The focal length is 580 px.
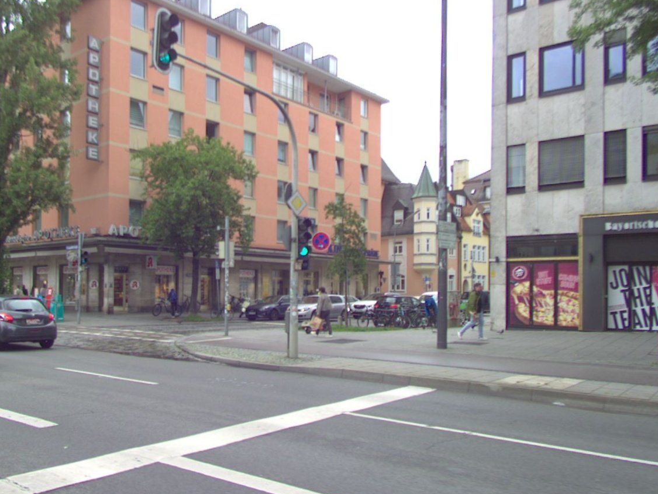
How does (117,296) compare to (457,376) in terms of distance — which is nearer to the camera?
(457,376)

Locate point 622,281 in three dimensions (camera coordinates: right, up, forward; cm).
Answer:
(966, -118, 2146)

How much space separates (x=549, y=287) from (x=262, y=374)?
14130 mm

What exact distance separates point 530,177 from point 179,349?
570 inches

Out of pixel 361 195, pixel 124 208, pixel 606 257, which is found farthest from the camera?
pixel 361 195

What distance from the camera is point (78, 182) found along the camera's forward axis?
33263 mm

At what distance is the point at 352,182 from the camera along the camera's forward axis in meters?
51.5

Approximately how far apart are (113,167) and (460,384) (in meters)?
27.0

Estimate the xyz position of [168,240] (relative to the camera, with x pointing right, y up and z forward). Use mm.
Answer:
(-8363, 322, 29644)

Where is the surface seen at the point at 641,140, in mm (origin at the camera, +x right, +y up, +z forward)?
(10012, 3332, 21174)

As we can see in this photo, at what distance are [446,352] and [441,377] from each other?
500 centimetres

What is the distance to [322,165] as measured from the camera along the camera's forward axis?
158ft

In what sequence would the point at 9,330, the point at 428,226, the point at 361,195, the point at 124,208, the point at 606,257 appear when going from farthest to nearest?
the point at 428,226 > the point at 361,195 > the point at 124,208 > the point at 606,257 > the point at 9,330

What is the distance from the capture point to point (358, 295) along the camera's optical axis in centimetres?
5486

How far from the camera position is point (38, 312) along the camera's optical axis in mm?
14041

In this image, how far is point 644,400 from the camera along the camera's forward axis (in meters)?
8.67

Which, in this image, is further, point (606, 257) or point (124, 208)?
point (124, 208)

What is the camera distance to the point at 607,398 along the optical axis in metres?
8.88

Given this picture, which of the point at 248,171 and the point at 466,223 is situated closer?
the point at 248,171

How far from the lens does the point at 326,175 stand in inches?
1905

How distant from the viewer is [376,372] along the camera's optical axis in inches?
425

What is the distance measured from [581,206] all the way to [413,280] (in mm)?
40789

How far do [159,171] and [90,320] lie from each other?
27.2 feet
